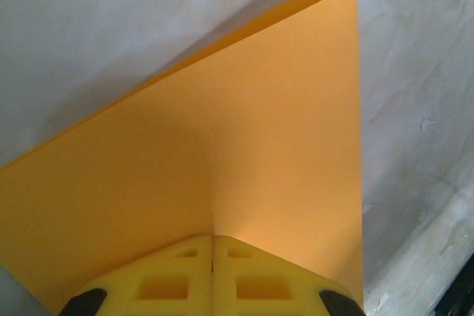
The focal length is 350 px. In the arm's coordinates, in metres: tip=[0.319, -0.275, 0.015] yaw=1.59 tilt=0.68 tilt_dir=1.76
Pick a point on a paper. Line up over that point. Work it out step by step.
Paper: at (237, 144)
Spot straight below the gripper: (212, 253)
Offset right in the image ~ 0.008 m
Offset up in the image ~ 0.031 m
Image right, in the arm's axes = (cos(yaw), sin(yaw)) = (cos(1.59), sin(1.59)) = (-0.019, 1.000)
Image up, in the arm's axes = (-sin(yaw), cos(yaw)) = (-1.000, -0.019)
Move = offset right * image right + offset up * image up = 0.008 * (-0.019, 1.000) + 0.031 * (-1.000, -0.019) = (-0.031, 0.007) m
Target = tip + move = (0.319, -0.275) + (-0.031, 0.007) = (0.288, -0.268) m
Distance to move = sqrt((-0.031)**2 + 0.007**2) = 0.032 m
Lined up already (within 0.02 m)? 0.032 >= 0.02, so no
